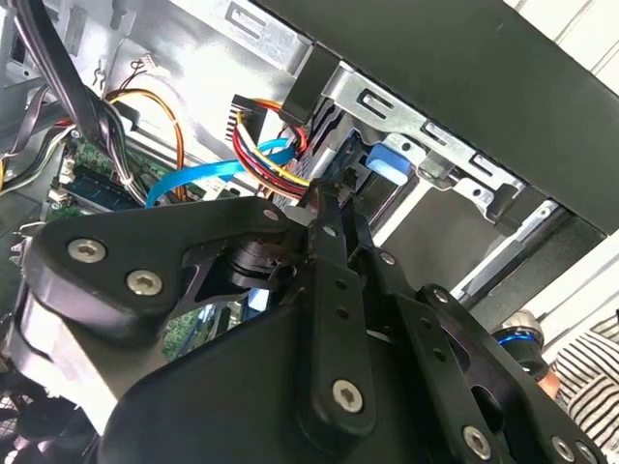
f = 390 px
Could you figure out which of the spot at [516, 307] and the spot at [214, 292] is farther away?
The spot at [516, 307].

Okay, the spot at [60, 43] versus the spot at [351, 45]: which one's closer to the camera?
The spot at [351, 45].

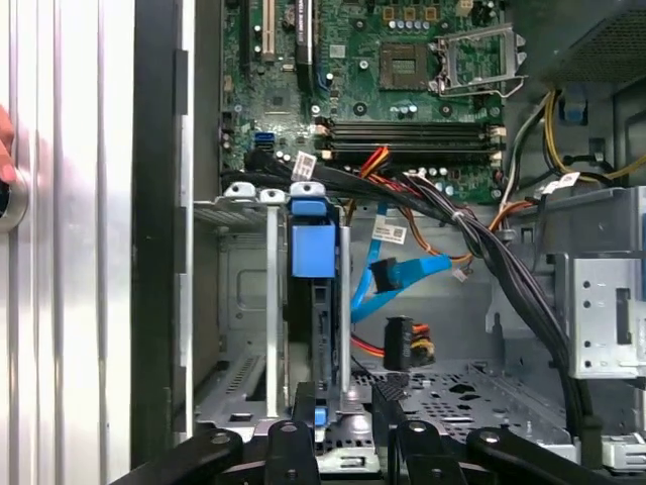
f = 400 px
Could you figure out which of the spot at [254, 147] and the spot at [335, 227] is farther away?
The spot at [254, 147].

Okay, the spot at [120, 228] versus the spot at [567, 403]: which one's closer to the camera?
The spot at [567, 403].

